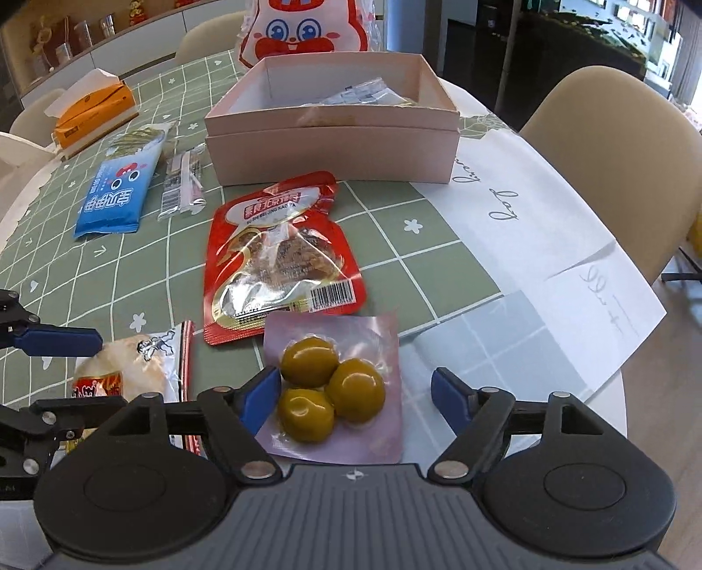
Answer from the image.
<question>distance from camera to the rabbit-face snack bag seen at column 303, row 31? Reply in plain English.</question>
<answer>I'd say 34.3 centimetres.</answer>
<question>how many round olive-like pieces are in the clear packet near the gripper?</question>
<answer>three</answer>
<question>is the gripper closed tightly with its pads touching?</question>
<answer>no, it's open</answer>
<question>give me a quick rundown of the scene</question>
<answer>A black gripper with blue pads is over a table with a green gridded cover, next to a clear packet of round green items. Snack packets, including a red pouch and a blue one, are spread around, with an open pink box and an orange tissue pack farther back. Beige chairs stand around the table, and there's white paper-like sheeting with script writing on the right.</answer>
